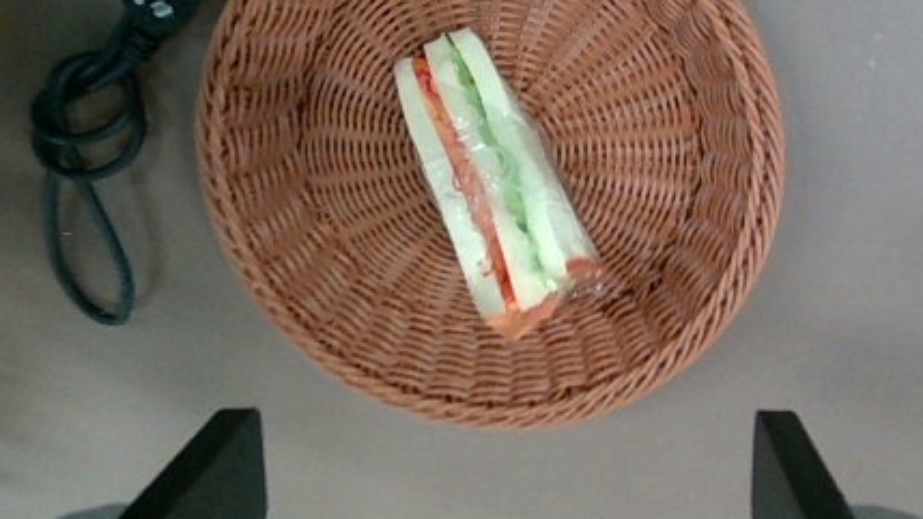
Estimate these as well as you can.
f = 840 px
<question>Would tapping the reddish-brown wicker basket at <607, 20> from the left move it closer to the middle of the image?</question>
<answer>no</answer>
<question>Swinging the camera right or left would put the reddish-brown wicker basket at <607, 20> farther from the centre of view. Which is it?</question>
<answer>left</answer>
